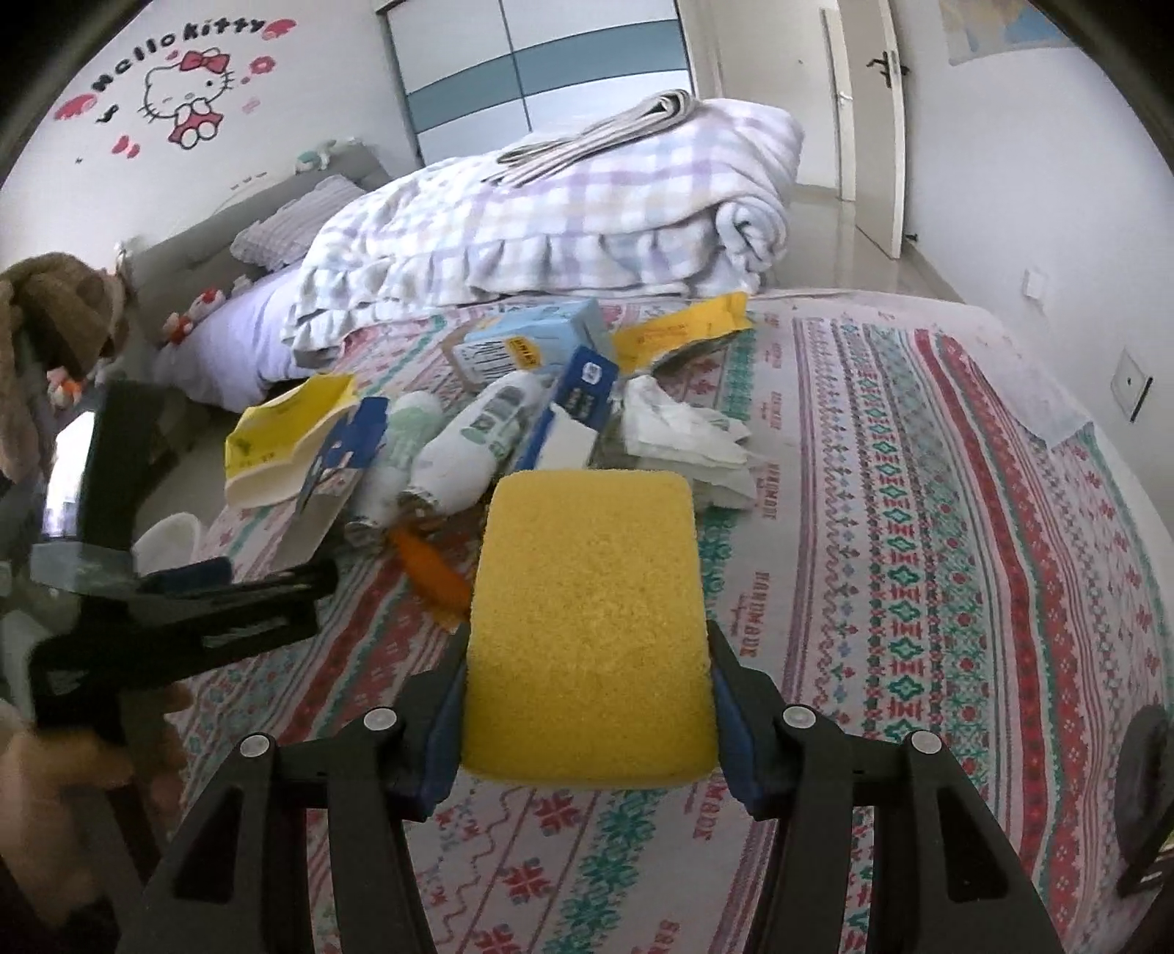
how wide would u say the yellow sponge near (588, 624) is 0.056 m
What distance separates the yellow sponge near (588, 624) from the camera? 0.103 m
